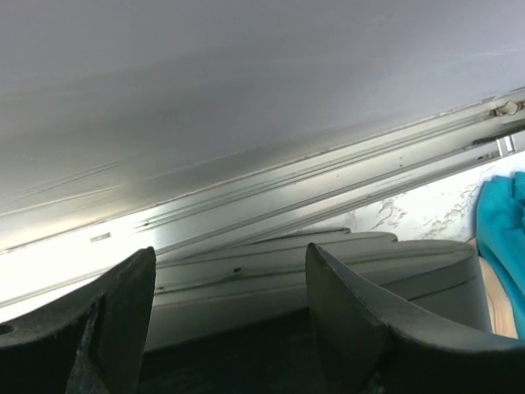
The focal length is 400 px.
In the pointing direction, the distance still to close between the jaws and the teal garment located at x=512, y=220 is 12.8 cm.
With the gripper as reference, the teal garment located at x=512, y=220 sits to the right.
